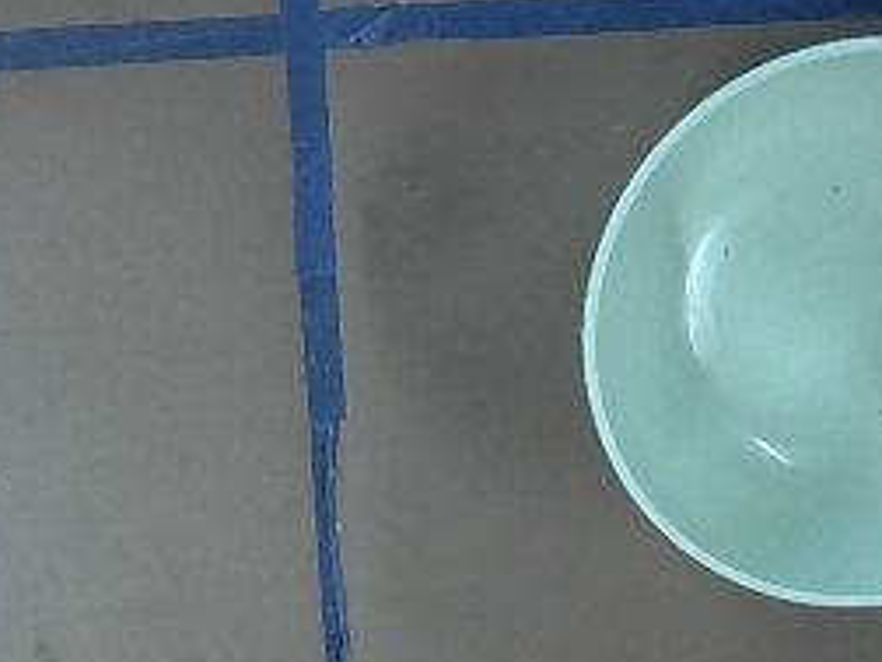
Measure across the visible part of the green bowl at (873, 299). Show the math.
True size ≈ 13.5 cm
Opposite edges: (869, 40), (869, 604)
Size in pixels = 604 - 40 = 564 px
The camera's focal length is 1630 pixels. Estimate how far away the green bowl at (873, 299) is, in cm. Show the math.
Depth = focal length × true size / size in pixels = 1630 × 13.5 / 564 = 39.0 cm
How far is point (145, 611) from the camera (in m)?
0.449
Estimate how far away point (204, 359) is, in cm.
43.3
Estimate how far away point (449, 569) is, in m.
0.450
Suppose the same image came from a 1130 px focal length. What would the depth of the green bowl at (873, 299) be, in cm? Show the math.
Depth = focal length × true size / size in pixels = 1130 × 13.5 / 564 = 27.0 cm
